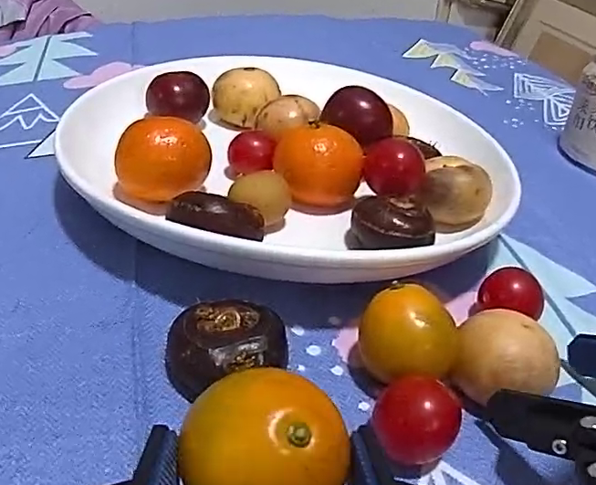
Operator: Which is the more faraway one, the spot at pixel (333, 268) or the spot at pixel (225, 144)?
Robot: the spot at pixel (225, 144)
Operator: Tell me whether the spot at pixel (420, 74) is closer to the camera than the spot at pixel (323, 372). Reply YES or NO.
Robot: NO
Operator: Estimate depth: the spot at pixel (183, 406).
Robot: 19.0 centimetres
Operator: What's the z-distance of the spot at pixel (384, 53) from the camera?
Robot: 57.5 centimetres
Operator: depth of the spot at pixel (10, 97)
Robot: 39.9 centimetres
